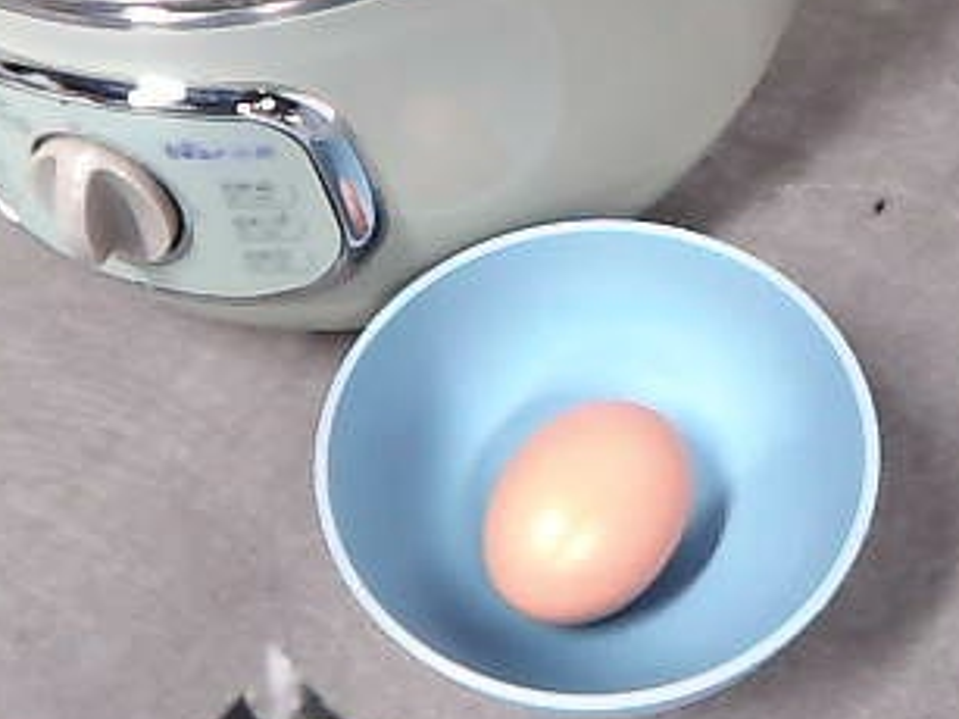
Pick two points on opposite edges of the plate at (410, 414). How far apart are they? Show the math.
Actual span ≈ 12.1 cm
Edges: (313, 468), (879, 468)
Apparent span = 879 - 313 = 566 px
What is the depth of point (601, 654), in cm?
32.9
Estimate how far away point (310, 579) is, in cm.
37.1
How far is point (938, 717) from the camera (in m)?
0.32
